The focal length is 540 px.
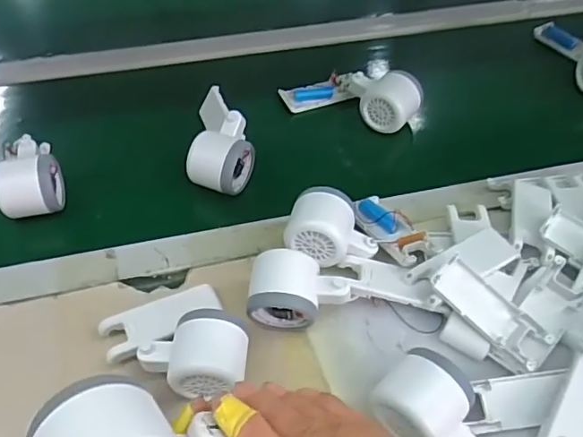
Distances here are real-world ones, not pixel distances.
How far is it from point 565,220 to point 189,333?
350mm

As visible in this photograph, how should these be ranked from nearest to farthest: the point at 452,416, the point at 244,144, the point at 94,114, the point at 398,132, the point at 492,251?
the point at 452,416 → the point at 492,251 → the point at 244,144 → the point at 398,132 → the point at 94,114

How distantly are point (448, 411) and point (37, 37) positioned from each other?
0.957 m

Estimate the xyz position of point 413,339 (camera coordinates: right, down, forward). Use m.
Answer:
(0.103, 0.103, 0.464)

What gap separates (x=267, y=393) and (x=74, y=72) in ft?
1.921

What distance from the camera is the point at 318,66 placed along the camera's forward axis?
72.9 centimetres

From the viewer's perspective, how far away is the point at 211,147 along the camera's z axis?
0.539m

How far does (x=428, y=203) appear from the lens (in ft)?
1.799

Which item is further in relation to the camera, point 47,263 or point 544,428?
point 47,263

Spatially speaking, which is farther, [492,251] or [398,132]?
[398,132]

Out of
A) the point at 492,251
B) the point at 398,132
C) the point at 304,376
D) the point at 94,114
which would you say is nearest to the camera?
the point at 304,376

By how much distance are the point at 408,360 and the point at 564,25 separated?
0.584 m

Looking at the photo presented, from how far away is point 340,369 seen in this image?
44.8 centimetres

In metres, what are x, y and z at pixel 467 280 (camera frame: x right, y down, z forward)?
(0.147, 0.052, 0.457)

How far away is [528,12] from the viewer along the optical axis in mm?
777

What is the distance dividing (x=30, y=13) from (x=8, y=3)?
37mm

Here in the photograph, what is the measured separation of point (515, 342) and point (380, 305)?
0.112 metres

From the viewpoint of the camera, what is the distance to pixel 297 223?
479mm

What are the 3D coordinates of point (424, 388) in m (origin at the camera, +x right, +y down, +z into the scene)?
(0.094, 0.120, 0.387)

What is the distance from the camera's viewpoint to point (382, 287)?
1.552ft

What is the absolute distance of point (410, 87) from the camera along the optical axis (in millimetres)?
609

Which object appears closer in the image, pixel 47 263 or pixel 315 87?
pixel 47 263

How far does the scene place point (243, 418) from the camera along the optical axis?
253 mm
